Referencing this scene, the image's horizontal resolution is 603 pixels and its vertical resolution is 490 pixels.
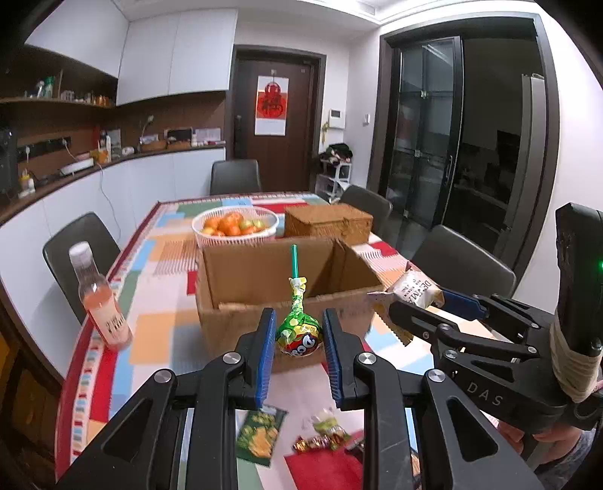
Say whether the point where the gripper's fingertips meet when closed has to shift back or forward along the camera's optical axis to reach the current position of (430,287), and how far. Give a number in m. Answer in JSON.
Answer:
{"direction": "forward", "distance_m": 0.028}

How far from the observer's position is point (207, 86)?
1406mm

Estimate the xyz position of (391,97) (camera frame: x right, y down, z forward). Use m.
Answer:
(0.806, -1.389, 1.564)

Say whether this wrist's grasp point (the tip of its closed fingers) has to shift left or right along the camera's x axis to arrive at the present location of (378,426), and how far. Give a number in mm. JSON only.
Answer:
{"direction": "right", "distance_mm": 21}

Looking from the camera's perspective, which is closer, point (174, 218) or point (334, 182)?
point (174, 218)

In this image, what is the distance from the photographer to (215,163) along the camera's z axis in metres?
1.61

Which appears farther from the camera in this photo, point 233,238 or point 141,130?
point 141,130

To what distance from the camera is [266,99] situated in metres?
2.01

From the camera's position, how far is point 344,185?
7.223 ft

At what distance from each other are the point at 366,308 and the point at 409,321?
0.515 ft

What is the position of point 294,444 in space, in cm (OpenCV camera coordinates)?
(-0.6, 23.7, 22.2)

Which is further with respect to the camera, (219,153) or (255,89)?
(255,89)

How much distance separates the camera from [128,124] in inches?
58.20

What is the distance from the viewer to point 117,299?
40.0 cm

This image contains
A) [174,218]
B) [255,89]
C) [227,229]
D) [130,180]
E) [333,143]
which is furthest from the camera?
[333,143]

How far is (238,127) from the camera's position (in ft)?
6.81

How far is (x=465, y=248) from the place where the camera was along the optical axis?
604 mm

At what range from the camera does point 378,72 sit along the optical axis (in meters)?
1.51

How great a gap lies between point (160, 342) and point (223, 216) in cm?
50.7

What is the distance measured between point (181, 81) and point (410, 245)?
2.35 metres

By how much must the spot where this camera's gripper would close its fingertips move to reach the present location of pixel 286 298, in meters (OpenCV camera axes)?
(-0.022, 0.044, 0.303)

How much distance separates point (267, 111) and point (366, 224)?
6.720 ft

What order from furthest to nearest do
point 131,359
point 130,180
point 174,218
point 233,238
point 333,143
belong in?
point 333,143 → point 130,180 → point 174,218 → point 233,238 → point 131,359

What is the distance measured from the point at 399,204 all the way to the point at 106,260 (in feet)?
6.69

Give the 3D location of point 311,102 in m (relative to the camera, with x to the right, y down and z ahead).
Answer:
(0.134, -1.688, 2.142)

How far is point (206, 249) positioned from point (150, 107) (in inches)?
85.94

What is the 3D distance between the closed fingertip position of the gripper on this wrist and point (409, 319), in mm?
76
